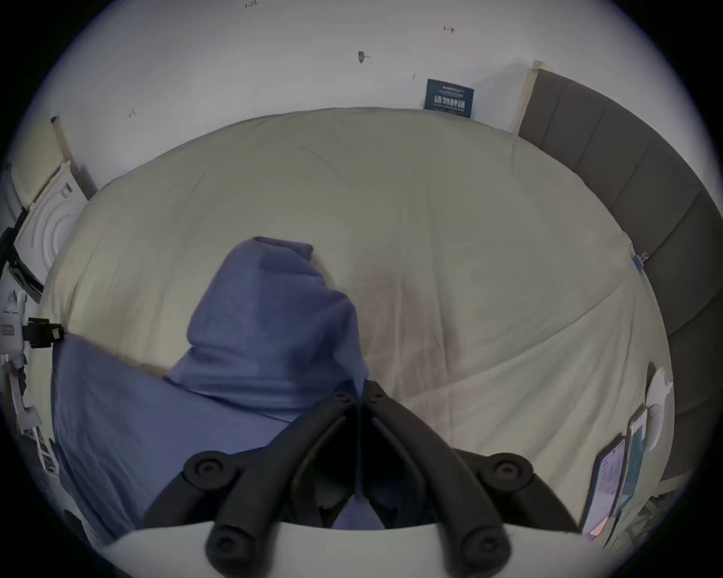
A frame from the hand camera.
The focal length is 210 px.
Where along the depth axis is the spot at pixel (226, 163), counting from the camera?
A. 61 centimeters
B. 43 centimeters
C. 30 centimeters
D. 21 centimeters
-> C. 30 centimeters
the depth at the spot at pixel (406, 104)?
A. 25 centimeters
B. 54 centimeters
-> B. 54 centimeters
Tell me if the spot at pixel (369, 160) is beyond 14 centimeters from the camera.
A. No
B. Yes
-> B. Yes
For this photo, is the spot at pixel (462, 316) or the spot at pixel (377, 394) closer to the camera?
A. the spot at pixel (377, 394)
B. the spot at pixel (462, 316)
-> A. the spot at pixel (377, 394)
The spot at pixel (331, 222) is how far from the camera?
A. 20 centimeters
B. 12 centimeters
-> A. 20 centimeters
The spot at pixel (226, 163) to the spot at pixel (331, 222), how far?
A. 14 centimeters
B. 30 centimeters
-> B. 30 centimeters
How far into the scene is the spot at pixel (469, 430), counting from the camera?
A. 8 centimeters
B. 11 centimeters
-> B. 11 centimeters
What's the 3D distance the spot at pixel (406, 104) to the spot at pixel (369, 160)?
A. 115 centimeters
B. 24 centimeters
C. 11 centimeters
D. 53 centimeters
-> D. 53 centimeters
